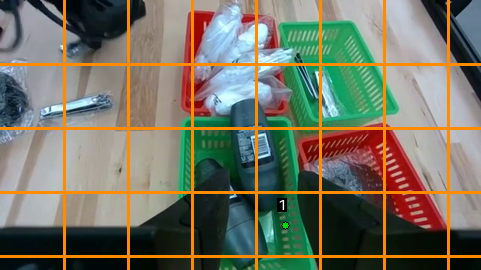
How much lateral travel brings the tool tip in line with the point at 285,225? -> Right 0.036 meters
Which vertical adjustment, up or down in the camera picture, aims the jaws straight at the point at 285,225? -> Down
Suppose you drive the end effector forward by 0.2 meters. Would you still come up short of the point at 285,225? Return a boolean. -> False
